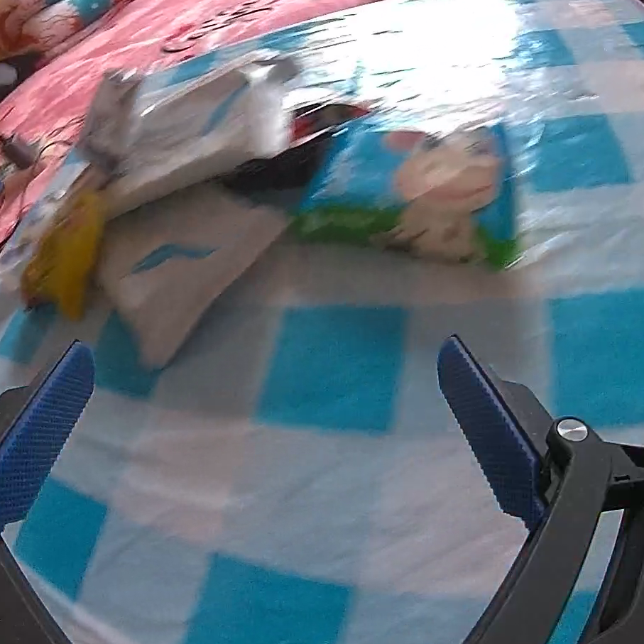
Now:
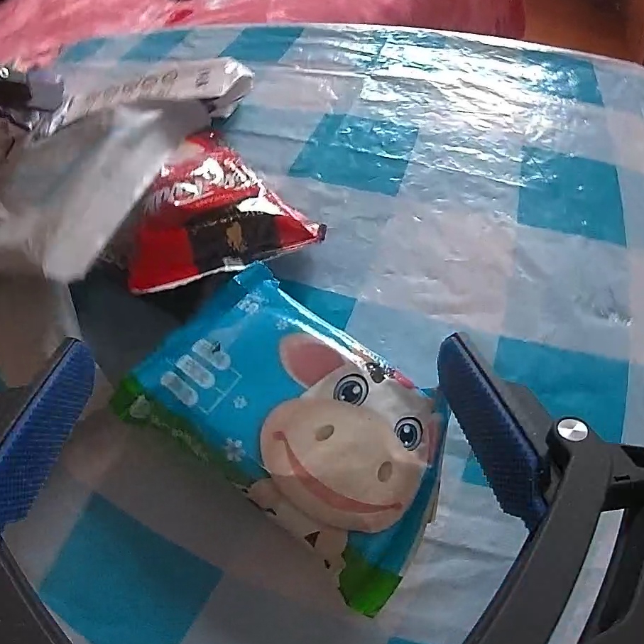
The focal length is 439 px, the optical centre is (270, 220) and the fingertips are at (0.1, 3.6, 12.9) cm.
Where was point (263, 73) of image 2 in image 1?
[296, 54]
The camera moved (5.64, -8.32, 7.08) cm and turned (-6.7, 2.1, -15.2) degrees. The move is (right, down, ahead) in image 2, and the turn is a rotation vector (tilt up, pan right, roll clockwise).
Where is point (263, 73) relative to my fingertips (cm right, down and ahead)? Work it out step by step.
Match in image 1: (296, 54)
Lens distortion: small
Corrected for the turn = (296, 54) rotated by (6.7, -2.1, 15.2) degrees = (333, 5)
Parallax in x = 333 - 263 = 70 px
Pixels from centre = 333 - 270 = 63 px
Depth = (focal length * move right - pixels from centre * move ahead) / parallax = (439 * 5.64 - 63 * 7.08) / 70 = (2475.96 - 446.04) / 70 = 2029.92 / 70 = 29.0 cm
Right of the camera ≈ -0.5 cm
Down from the camera ≈ -10.1 cm
From the fingertips = (right, down, depth) - fingertips = (-0.5, -10.1, 29.0) - (0.1, 3.6, 12.9) = (-0.6, -13.7, 16.1) cm
Between the fingers? no
